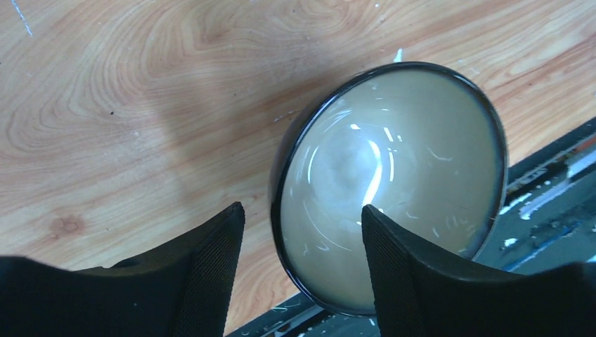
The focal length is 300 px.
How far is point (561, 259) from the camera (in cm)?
29.3
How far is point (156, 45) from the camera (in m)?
0.15
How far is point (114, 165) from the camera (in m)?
0.16
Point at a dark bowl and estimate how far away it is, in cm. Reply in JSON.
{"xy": [445, 185], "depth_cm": 17.7}
